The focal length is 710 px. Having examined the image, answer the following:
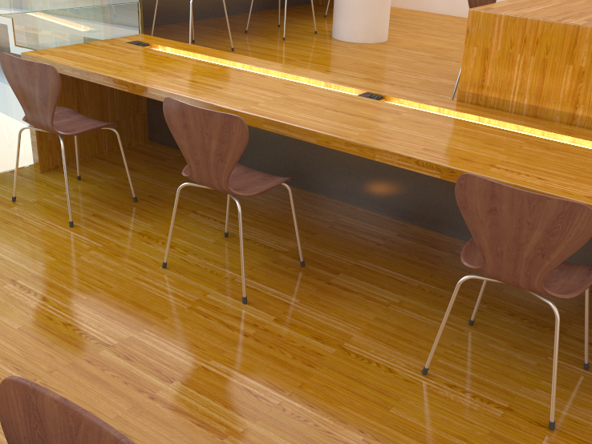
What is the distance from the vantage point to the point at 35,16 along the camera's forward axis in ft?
11.4

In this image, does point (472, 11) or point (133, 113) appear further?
point (133, 113)

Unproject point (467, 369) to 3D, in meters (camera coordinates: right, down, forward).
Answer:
(0.55, 0.48, 2.28)

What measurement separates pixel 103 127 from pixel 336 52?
2214 millimetres

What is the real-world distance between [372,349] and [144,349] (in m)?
0.74

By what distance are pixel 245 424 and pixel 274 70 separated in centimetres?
182

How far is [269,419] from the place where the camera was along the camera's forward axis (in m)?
2.04

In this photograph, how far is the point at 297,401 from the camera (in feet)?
6.94

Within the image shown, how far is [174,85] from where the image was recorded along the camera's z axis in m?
2.99

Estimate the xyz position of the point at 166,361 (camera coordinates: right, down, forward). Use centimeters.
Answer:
(-41, 44, 227)

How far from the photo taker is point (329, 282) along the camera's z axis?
9.05ft

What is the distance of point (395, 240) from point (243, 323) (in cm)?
92

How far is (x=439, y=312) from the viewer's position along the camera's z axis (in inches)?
102

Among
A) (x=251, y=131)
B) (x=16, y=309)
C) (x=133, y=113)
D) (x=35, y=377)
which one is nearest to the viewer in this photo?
(x=35, y=377)

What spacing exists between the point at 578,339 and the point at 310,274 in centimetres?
102

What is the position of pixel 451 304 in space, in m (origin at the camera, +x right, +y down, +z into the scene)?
(0.47, 0.25, 2.13)

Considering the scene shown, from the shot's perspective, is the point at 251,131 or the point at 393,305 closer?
the point at 393,305

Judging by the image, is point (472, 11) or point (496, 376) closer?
point (496, 376)

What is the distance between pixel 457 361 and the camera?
91.3 inches

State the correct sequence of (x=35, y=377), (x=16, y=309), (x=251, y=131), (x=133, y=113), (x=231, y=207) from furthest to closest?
1. (x=133, y=113)
2. (x=251, y=131)
3. (x=231, y=207)
4. (x=16, y=309)
5. (x=35, y=377)

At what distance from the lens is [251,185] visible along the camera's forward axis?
8.67 feet

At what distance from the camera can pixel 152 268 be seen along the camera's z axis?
281 cm

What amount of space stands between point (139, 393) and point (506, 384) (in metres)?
1.12
